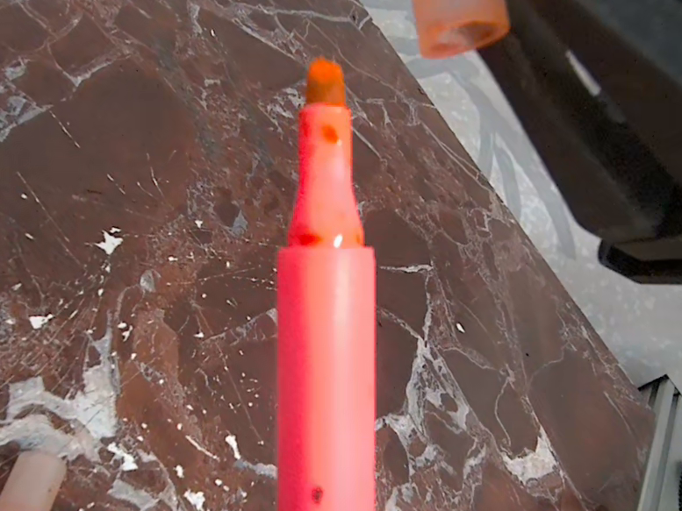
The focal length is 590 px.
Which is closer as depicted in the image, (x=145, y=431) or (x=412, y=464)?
(x=145, y=431)

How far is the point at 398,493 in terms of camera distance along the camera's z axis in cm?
29.2

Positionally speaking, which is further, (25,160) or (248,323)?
(248,323)

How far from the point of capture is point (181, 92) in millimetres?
348

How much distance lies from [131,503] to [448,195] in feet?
1.205

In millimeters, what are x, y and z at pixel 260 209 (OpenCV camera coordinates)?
(-46, -23, 338)

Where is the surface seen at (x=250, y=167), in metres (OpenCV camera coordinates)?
(-0.054, -0.048, 0.353)

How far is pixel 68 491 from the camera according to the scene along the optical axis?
0.643ft

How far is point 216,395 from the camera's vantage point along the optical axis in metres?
0.254

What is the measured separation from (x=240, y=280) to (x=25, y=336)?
10.8cm

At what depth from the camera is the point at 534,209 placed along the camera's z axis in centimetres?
64.0

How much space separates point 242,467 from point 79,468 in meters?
0.067

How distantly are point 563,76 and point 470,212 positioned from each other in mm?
413

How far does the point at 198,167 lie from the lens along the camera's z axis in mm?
324

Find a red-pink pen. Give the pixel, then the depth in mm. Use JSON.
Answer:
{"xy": [326, 384], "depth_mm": 76}

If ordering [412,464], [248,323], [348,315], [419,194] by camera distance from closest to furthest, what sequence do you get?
[348,315], [248,323], [412,464], [419,194]

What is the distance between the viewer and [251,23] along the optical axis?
44.4 cm

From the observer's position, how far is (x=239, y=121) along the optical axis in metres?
0.370
